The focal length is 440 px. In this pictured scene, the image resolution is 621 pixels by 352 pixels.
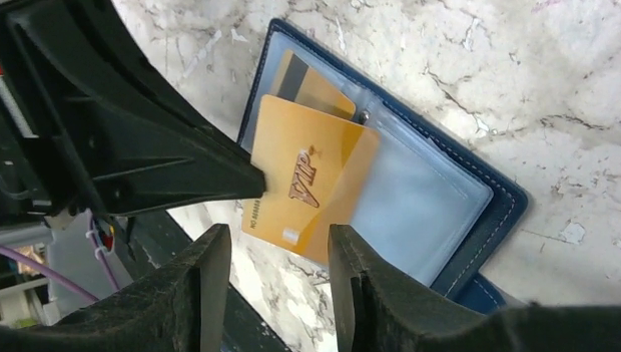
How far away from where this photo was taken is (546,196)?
6.05 inches

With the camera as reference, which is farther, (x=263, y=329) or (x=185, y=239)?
(x=185, y=239)

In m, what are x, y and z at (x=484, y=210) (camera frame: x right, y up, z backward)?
(0.067, -0.013, -0.168)

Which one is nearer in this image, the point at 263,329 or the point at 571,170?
the point at 571,170

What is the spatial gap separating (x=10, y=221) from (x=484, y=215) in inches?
17.52

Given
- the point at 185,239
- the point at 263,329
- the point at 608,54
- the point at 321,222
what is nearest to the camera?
the point at 608,54

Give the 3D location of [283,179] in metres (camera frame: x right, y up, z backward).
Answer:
(-0.013, -0.001, -0.208)

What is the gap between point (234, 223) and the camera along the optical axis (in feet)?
1.01

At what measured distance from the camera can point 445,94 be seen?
175 millimetres

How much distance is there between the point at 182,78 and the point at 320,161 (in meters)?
0.18

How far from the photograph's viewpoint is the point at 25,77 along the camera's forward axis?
6.65 inches

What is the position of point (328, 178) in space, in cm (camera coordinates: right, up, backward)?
(0.8, -0.1, -20.3)

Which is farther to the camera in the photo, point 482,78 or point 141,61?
point 141,61

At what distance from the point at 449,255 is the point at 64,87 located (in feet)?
0.58

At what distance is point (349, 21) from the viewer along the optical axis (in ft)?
0.67

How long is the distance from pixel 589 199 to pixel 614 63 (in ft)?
0.14

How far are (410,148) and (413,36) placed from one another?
0.05 metres

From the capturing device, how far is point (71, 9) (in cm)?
18.2

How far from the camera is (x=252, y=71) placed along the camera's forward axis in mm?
265

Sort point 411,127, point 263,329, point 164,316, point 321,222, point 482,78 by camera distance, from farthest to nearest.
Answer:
point 263,329 > point 321,222 > point 411,127 > point 482,78 > point 164,316

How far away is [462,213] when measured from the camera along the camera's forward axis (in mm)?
177

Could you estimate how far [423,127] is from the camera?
18.3 centimetres

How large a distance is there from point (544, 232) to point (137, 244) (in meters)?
0.40
